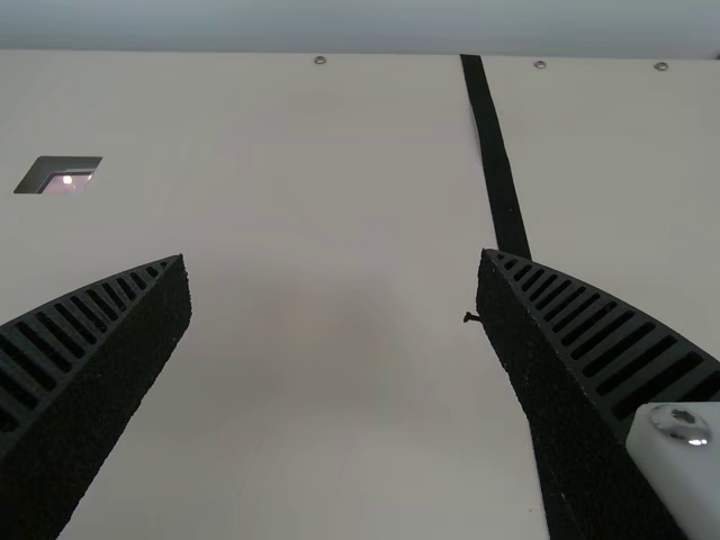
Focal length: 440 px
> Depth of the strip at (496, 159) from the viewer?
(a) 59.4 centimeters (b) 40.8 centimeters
(b) 40.8 centimeters
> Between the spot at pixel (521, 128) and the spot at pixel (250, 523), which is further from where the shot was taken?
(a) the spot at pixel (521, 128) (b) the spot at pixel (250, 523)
(a) the spot at pixel (521, 128)
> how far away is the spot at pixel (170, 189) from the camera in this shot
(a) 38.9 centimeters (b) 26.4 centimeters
(a) 38.9 centimeters
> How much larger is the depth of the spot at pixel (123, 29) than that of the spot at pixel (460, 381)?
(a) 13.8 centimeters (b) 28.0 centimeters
(b) 28.0 centimeters
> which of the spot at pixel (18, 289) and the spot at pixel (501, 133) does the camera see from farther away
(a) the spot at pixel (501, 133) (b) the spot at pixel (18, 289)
(a) the spot at pixel (501, 133)
